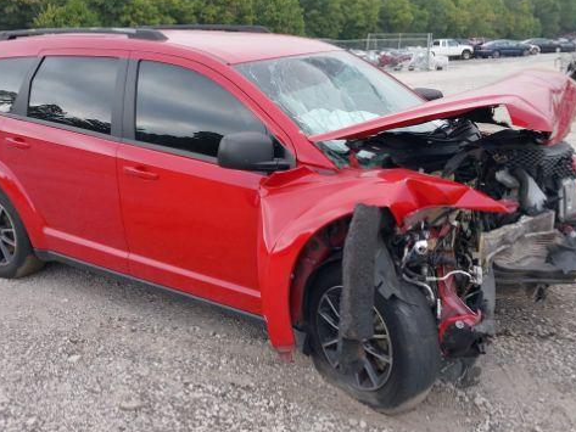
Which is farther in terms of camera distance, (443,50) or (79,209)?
(443,50)

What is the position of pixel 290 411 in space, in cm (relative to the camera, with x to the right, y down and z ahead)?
(1, 97, 320)

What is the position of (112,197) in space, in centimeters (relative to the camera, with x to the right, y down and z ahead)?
(-106, -11, 385)

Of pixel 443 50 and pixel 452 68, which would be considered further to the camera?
pixel 443 50

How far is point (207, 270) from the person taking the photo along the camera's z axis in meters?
3.58

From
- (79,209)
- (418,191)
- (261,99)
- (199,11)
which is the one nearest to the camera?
(418,191)

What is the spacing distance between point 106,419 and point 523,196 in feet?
7.87

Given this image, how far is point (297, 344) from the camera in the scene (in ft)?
10.9

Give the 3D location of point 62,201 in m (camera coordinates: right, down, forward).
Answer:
(-1.47, -0.10, 4.14)

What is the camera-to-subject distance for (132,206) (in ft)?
12.3

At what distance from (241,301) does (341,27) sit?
5737 cm

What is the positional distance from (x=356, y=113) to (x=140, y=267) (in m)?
1.60

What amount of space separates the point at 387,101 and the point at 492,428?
6.89 ft

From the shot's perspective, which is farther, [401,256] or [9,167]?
[9,167]

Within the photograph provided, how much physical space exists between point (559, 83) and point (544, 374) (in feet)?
5.37

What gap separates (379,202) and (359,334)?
564 millimetres

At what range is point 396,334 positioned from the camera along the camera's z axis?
2895mm

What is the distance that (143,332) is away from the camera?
3970 mm

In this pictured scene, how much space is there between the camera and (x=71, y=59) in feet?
13.5

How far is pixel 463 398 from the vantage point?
3.30 metres

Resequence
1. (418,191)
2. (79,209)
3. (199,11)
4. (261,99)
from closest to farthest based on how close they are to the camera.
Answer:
1. (418,191)
2. (261,99)
3. (79,209)
4. (199,11)

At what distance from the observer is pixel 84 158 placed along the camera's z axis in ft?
12.8

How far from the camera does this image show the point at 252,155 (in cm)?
304
